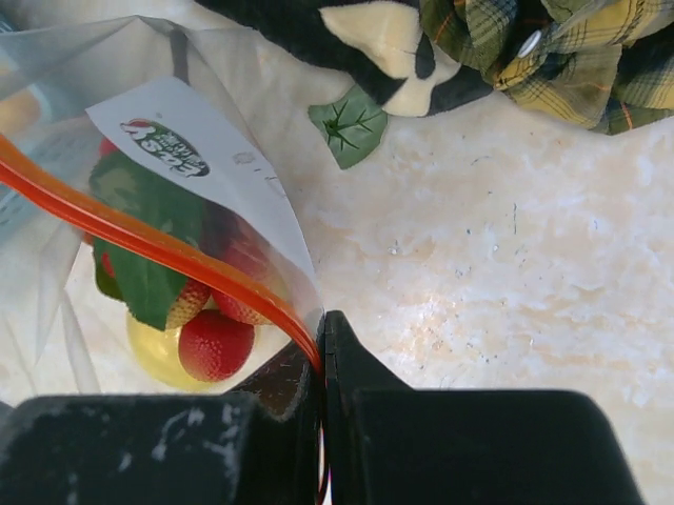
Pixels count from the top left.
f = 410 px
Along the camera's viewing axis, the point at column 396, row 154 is 33 cm out.
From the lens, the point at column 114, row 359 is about 35 cm away.
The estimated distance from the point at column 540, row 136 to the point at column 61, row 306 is 42 cm.
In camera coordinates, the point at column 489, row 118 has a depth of 33 cm.
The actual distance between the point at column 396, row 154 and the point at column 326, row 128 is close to 6 cm.
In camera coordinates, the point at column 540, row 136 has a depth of 33 cm.
